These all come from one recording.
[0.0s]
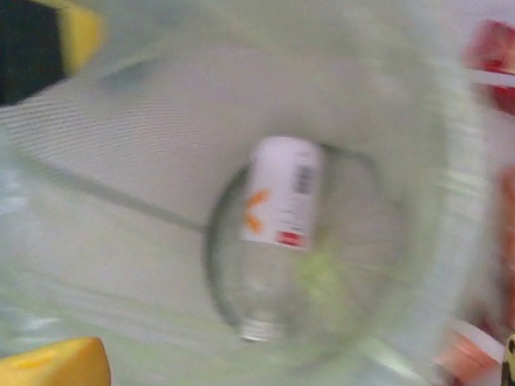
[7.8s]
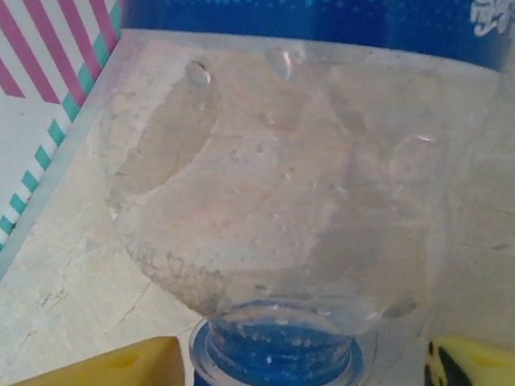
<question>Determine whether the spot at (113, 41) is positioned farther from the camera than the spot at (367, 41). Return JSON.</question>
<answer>{"answer": true}</answer>
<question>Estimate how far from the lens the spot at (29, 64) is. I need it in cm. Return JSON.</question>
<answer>{"answer_cm": 15.2}</answer>
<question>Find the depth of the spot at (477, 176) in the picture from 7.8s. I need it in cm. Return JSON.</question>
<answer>{"answer_cm": 8.5}</answer>
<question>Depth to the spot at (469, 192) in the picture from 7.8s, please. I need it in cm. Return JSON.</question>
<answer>{"answer_cm": 8.7}</answer>
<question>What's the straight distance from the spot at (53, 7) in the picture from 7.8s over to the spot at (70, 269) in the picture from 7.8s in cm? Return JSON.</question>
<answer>{"answer_cm": 8.2}</answer>
